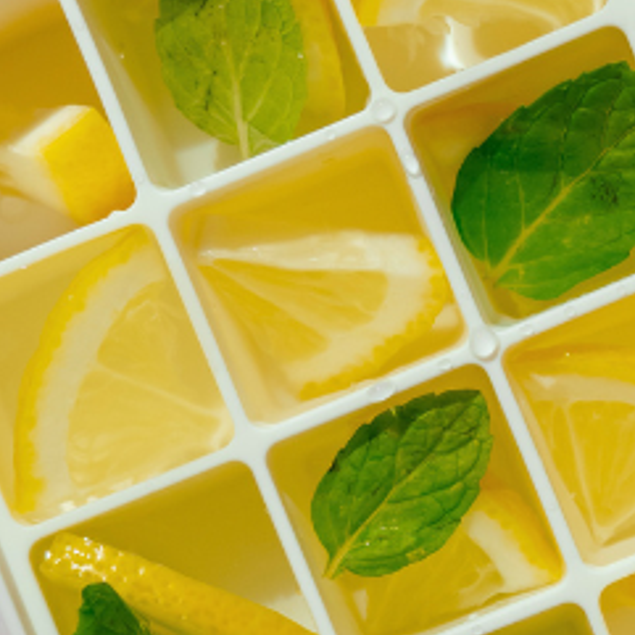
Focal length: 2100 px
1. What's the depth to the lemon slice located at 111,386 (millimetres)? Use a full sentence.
From where the picture was taken, the lemon slice located at 111,386 is about 257 mm away.
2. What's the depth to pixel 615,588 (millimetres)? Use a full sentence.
From where the picture was taken, pixel 615,588 is about 259 mm away.
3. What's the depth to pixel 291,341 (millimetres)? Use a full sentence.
From where the picture was taken, pixel 291,341 is about 258 mm away.
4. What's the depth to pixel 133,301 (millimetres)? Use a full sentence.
From where the picture was taken, pixel 133,301 is about 257 mm away.
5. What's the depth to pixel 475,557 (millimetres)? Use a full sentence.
From where the picture was taken, pixel 475,557 is about 256 mm away.
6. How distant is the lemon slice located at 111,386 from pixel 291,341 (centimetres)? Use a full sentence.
As the crow flies, pixel 291,341 to the lemon slice located at 111,386 is 2.2 cm.
